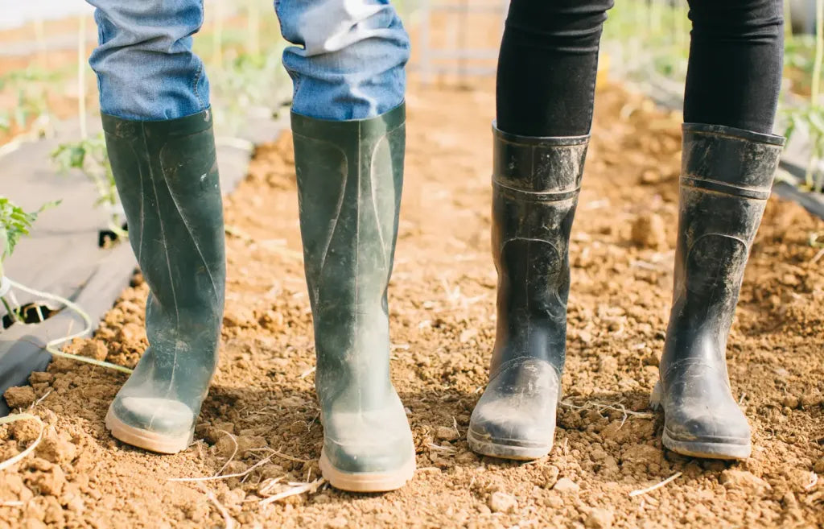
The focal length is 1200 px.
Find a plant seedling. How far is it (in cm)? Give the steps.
Pixel: (96, 174)
Opposite edges: (75, 142), (128, 237)
Size in pixels = √((128 − 75)² + (237 − 142)²) = 109 px
Real size ≈ 18.2 cm
Depth = focal length × real size ÷ size in pixels = 1200 × 18.2 ÷ 109 = 200.4 cm
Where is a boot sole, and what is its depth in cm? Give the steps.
Pixel: (698, 444)
Opposite edges: (649, 404), (746, 458)
Size in pixels = √((746 − 649)² + (458 − 404)²) = 111 px
Real size ≈ 12.4 cm
Depth = focal length × real size ÷ size in pixels = 1200 × 12.4 ÷ 111 = 134.1 cm
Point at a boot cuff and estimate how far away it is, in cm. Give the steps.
Pixel: (729, 160)
Opposite edges: (682, 152), (776, 167)
Size in pixels = √((776 − 682)² + (167 − 152)²) = 95 px
Real size ≈ 11.0 cm
Depth = focal length × real size ÷ size in pixels = 1200 × 11.0 ÷ 95 = 138.9 cm
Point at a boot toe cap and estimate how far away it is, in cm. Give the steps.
Pixel: (517, 412)
Opposite edges: (490, 455), (547, 362)
Size in pixels = √((547 − 490)² + (455 − 362)²) = 109 px
Real size ≈ 12.5 cm
Depth = focal length × real size ÷ size in pixels = 1200 × 12.5 ÷ 109 = 137.6 cm
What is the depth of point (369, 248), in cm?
131.2
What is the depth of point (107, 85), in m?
1.330
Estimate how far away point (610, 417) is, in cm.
146.3
